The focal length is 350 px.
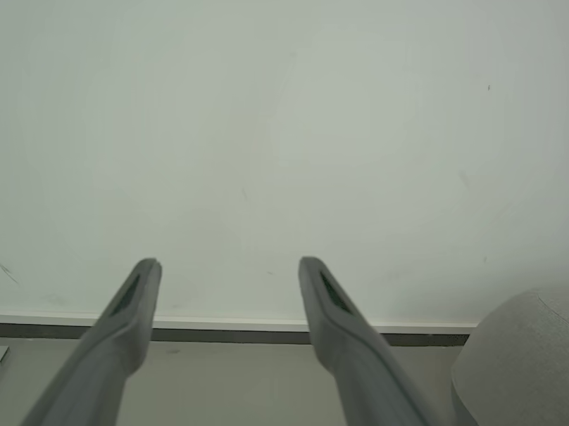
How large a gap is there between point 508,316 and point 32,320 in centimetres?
89.3

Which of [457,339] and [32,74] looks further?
[457,339]

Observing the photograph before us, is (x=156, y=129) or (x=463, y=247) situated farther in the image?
(x=463, y=247)

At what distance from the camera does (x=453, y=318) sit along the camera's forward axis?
2.969 ft

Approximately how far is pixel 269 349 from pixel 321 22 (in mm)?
666

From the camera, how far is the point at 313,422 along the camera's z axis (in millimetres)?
644

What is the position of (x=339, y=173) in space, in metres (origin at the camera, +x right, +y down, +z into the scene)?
(0.100, -0.073, 0.677)

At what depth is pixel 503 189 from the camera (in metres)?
0.773

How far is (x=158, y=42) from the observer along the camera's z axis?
0.523m

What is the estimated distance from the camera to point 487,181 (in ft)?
2.481

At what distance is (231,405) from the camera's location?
2.089 feet

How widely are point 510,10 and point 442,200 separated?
0.332 metres

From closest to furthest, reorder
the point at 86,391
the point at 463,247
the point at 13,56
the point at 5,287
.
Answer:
the point at 86,391 < the point at 13,56 < the point at 5,287 < the point at 463,247

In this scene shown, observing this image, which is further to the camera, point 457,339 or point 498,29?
point 457,339

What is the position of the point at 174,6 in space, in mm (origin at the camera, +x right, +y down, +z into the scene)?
(-163, -310, 512)

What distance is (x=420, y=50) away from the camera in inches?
24.59

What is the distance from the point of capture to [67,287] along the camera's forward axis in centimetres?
63.9

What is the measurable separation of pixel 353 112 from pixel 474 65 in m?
0.215

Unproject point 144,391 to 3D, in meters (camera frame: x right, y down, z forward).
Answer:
(-0.271, 0.354, 0.615)

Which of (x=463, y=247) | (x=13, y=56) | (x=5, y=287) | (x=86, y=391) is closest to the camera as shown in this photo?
(x=86, y=391)

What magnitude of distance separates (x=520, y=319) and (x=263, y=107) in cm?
52.6

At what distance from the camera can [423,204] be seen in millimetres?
747

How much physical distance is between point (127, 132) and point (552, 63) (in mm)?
748
